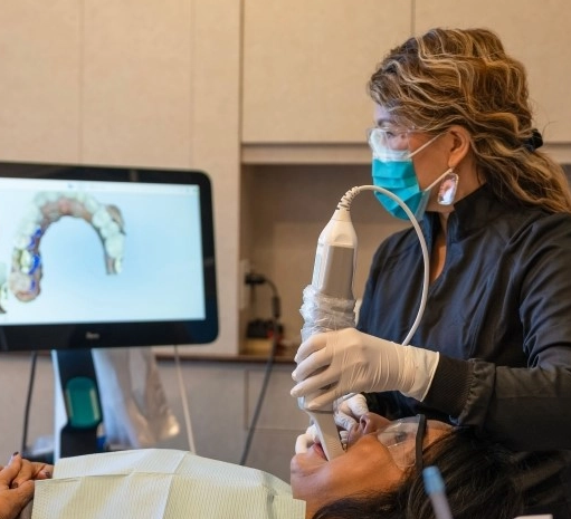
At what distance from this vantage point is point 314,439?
1.50m

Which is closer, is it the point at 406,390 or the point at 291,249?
the point at 406,390

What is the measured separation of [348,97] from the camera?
2.54 meters

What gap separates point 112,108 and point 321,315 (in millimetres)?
1447

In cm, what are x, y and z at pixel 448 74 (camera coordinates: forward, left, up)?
(156, -27, 31)

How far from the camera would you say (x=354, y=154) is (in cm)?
259

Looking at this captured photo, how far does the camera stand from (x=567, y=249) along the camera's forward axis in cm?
142

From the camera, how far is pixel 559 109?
247cm

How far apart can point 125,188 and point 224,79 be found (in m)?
0.73

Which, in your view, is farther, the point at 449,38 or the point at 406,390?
the point at 449,38

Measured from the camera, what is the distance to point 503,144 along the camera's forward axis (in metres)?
1.59

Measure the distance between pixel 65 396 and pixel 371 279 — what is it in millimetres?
664

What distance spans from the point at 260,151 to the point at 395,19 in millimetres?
502

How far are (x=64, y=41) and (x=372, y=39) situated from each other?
0.86 m

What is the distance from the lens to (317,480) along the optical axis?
1.34 meters

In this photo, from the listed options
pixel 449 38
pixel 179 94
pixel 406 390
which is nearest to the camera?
pixel 406 390

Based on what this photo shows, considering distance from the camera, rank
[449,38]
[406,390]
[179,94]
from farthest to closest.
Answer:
[179,94] → [449,38] → [406,390]

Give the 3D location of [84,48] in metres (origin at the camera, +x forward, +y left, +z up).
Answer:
(2.62, 0.56, 0.59)

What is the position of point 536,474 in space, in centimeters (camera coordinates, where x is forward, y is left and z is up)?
(140, -37, -32)

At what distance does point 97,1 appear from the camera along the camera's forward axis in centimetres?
260

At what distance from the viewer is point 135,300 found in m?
1.95

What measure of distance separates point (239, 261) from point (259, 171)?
38cm
